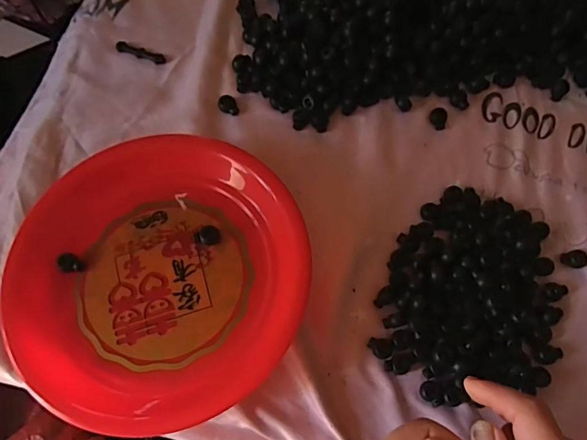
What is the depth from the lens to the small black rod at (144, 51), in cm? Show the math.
Edges: (115, 44), (167, 61)
True size parallel to the image plane ≈ 6.0 cm
Size in pixels = √((167 − 115)² + (61 − 44)²) = 55 px
Focal length ≈ 440 px
Depth = focal length × true size / size in pixels = 440 × 6.0 / 55 = 48.0 cm
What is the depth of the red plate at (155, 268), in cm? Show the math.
Edges: (0, 286), (310, 286)
True size parallel to the image plane ≈ 27.8 cm
Size in pixels = 310 − 0 = 310 px
Depth = focal length × true size / size in pixels = 440 × 27.8 / 310 = 39.5 cm
